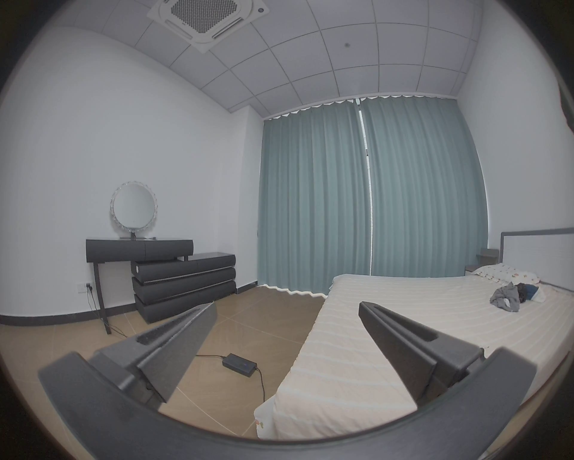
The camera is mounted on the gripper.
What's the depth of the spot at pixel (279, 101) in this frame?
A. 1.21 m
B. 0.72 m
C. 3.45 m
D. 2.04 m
D
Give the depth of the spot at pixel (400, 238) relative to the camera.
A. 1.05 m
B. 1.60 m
B
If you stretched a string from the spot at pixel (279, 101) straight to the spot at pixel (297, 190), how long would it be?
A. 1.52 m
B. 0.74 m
A
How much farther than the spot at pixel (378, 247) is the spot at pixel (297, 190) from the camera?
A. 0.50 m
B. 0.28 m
A
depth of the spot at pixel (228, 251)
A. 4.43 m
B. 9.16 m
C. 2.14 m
C
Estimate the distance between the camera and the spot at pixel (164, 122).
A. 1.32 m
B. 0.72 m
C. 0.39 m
A
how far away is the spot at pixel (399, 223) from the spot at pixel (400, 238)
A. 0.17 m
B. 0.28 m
A
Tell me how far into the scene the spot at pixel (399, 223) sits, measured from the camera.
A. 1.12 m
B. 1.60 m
B
